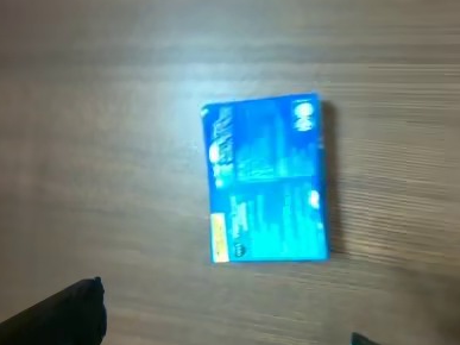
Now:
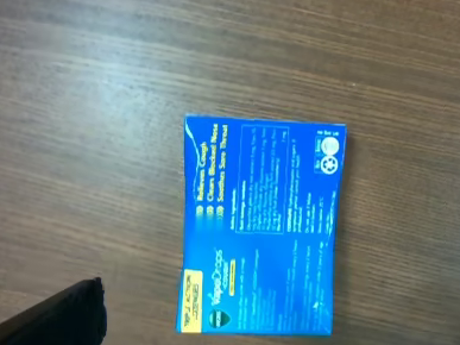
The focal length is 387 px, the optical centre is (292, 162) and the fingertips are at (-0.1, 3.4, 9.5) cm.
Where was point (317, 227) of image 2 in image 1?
[301, 172]
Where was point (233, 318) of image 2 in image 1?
[249, 248]
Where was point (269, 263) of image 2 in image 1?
[269, 203]
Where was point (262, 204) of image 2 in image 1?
[259, 159]
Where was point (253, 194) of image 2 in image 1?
[253, 153]
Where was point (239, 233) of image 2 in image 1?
[245, 183]
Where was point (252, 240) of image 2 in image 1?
[255, 187]
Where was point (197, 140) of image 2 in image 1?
[212, 120]
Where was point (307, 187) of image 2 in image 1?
[290, 142]
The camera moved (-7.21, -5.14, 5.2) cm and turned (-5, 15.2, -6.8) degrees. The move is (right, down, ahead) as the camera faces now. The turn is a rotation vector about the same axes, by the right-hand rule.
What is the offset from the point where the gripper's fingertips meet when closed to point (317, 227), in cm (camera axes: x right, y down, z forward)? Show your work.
In image 1: (301, 172)
Lens distortion: small
Without the rotation = (301, 172) rotated by (5, -15.2, 6.8) degrees = (197, 133)
Shift in x = 197 − 317 = -120 px
Pixels from centre = 197 − 292 = -95 px
Depth = (focal length × move right − pixels from centre × move ahead) ÷ shift = (387 × (-7.21) − (-95) × 5.2) ÷ (-120) = (-2790.27 − (-494)) ÷ (-120) = -2296.27 ÷ (-120) = 19.1 cm
Right of the camera = (x − centre x) × depth ÷ focal length = (317 − 292) × 19.1 ÷ 387 = 1.2 cm
Down from the camera = (y − centre y) × depth ÷ focal length = (227 − 162) × 19.1 ÷ 387 = 3.2 cm
From the fingertips = (right, down, depth) − fingertips = (1.2, 3.2, 19.1) − (-0.1, 3.4, 9.5) = (1.3, -0.2, 9.6) cm
Between the fingers? no
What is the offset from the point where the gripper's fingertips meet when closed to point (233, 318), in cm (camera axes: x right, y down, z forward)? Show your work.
In image 1: (249, 248)
Lens distortion: small
Without the rotation = (249, 248) rotated by (5, -15.2, 6.8) degrees = (132, 206)
Shift in y = 206 − 318 = -112 px
Pixels from centre = 206 − 162 = 44 px
Depth = (focal length × move down − pixels from centre × move ahead) ÷ shift = (387 × (-5.14) − 44 × 5.2) ÷ (-112) = (-1989.18 − 228.8) ÷ (-112) = -2217.98 ÷ (-112) = 19.8 cm
Right of the camera = (x − centre x) × depth ÷ focal length = (233 − 292) × 19.8 ÷ 387 = -3.0 cm
Down from the camera = (y − centre y) × depth ÷ focal length = (318 − 162) × 19.8 ÷ 387 = 8.0 cm
From the fingertips = (right, down, depth) − fingertips = (-3.0, 8.0, 19.8) − (-0.1, 3.4, 9.5) = (-2.9, 4.6, 10.3) cm
Between the fingers? no
